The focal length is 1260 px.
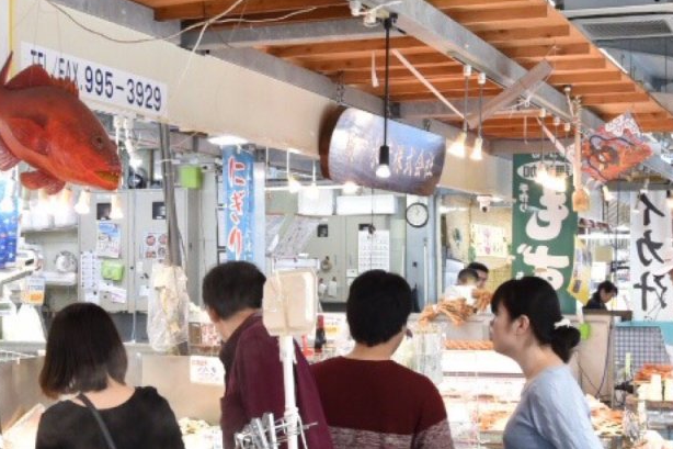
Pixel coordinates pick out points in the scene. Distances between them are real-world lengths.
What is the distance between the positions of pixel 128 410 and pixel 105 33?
2188mm

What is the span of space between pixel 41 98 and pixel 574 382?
217 centimetres

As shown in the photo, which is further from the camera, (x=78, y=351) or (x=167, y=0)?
(x=167, y=0)

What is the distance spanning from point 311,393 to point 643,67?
14.8 m

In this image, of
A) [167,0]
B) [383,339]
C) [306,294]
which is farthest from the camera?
[167,0]

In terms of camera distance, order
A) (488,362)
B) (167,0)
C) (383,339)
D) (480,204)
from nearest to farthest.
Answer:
(383,339)
(167,0)
(488,362)
(480,204)

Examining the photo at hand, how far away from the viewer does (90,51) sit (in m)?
5.54

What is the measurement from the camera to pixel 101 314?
4.22 metres

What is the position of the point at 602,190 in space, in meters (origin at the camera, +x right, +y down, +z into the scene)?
(3.11, -0.39, 14.85)

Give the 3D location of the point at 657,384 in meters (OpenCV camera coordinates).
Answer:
(2.95, 1.48, 11.66)

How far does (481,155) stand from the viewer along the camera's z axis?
11160mm

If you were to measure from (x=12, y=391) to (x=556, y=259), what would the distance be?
288 inches

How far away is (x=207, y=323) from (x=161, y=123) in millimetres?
1738

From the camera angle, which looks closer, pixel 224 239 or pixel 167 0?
pixel 167 0

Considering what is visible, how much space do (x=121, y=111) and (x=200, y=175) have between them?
4.67 meters

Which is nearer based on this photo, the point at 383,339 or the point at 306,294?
the point at 306,294

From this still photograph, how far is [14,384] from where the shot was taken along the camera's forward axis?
6158 millimetres

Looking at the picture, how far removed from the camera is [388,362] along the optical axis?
480cm

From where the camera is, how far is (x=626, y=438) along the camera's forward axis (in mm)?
8340

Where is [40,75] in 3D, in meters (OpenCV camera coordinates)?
(-1.04, -0.52, 4.37)

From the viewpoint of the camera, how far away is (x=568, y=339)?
190 inches

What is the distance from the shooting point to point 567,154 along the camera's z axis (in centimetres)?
1080

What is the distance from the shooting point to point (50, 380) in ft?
13.6
